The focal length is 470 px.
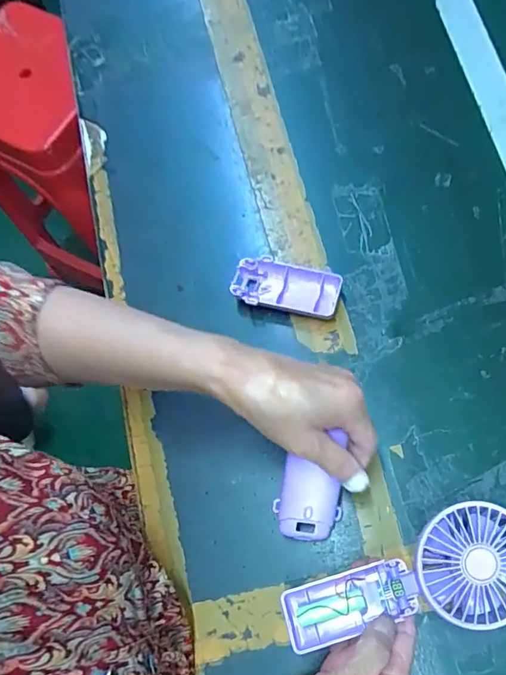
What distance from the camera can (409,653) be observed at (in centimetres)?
25.9

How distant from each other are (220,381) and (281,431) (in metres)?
0.05

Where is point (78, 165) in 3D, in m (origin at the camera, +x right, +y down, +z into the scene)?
(-0.304, -0.294, 1.122)

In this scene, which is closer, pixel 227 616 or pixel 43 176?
pixel 227 616

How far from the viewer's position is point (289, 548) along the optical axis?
344 millimetres

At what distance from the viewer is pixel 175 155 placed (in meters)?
0.56

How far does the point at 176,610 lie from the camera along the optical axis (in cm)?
30.6

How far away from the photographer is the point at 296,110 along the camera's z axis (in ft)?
1.86

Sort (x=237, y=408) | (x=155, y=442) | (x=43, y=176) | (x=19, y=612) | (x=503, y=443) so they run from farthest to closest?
(x=43, y=176), (x=155, y=442), (x=503, y=443), (x=237, y=408), (x=19, y=612)

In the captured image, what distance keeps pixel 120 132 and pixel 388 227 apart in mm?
299

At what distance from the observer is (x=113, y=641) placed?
238 mm

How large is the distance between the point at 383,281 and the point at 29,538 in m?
0.34

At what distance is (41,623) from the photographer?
215mm

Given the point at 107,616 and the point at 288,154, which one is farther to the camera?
the point at 288,154

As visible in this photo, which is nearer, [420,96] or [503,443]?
[503,443]

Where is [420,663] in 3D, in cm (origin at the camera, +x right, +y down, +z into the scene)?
(12.1, 24.0, 27.9)

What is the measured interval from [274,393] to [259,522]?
12.9 centimetres

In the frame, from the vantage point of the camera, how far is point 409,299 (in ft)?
1.40

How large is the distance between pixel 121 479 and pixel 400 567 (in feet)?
0.81

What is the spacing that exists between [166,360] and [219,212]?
0.24 m

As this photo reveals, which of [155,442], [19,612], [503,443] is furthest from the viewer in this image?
[155,442]

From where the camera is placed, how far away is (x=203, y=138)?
1.860 ft

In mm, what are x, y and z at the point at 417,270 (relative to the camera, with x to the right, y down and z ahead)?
(158, -58, 440)
